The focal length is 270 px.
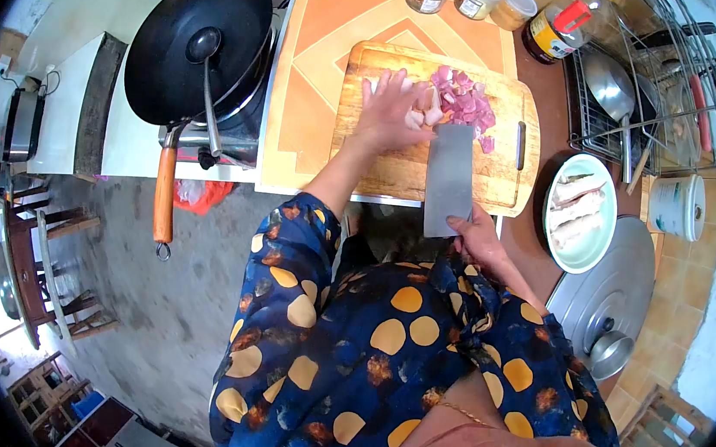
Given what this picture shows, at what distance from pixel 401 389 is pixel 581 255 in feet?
1.713

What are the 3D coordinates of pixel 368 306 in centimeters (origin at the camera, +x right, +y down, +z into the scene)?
(0.9, 7.7, 23.7)

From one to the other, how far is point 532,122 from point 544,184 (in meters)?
0.137

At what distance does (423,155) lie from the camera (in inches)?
17.13

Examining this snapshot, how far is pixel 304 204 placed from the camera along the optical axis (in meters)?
0.321

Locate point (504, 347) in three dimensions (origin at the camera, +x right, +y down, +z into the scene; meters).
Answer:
(0.133, 0.118, 0.200)

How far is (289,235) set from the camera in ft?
1.014

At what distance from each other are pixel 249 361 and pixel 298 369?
38 millimetres

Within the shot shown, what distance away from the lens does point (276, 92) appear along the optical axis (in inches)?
17.07

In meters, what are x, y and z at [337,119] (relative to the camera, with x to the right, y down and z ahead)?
(-0.036, -0.173, 0.420)

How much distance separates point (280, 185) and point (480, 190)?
35.6 centimetres

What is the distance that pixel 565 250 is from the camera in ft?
1.410

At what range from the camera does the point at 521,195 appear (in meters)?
0.437

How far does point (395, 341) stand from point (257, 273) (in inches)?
6.30

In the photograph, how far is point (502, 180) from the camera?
435 millimetres

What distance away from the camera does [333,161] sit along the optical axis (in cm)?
36.2

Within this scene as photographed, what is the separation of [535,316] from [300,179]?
0.408 m

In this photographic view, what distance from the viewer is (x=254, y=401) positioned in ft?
0.489
